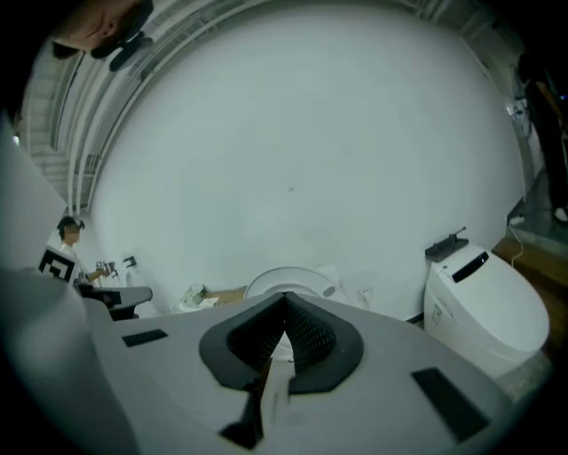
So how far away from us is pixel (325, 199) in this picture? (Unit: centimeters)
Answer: 54.3 centimeters
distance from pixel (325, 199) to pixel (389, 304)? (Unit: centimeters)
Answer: 69.1 centimeters
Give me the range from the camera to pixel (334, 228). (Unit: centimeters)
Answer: 55.9 centimeters
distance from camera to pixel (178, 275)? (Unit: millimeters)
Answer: 782 millimeters
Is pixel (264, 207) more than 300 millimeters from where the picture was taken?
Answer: yes
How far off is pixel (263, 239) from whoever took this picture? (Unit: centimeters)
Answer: 61.7 centimeters
